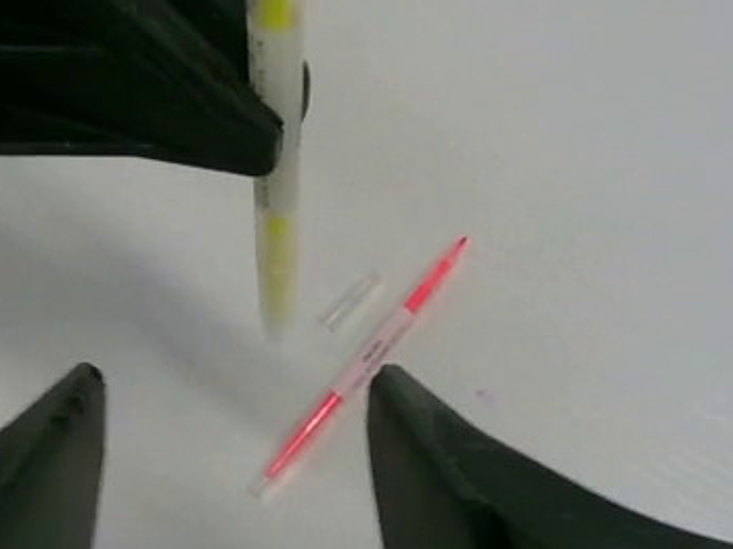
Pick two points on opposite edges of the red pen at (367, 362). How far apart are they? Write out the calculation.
Real size ≈ 14.5 cm
Edge pixels: (260, 493), (468, 239)
Apparent size = sqrt((468 - 260)^2 + (493 - 239)^2) = 328 px
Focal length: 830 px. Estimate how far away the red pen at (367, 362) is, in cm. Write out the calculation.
Depth = focal length * real size / apparent size = 830 * 14.5 / 328 = 36.7 cm
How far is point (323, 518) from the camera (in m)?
0.332
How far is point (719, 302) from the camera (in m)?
0.332
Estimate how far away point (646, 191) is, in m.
0.361
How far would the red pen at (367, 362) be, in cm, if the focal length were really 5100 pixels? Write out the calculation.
Depth = focal length * real size / apparent size = 5100 * 14.5 / 328 = 225.5 cm
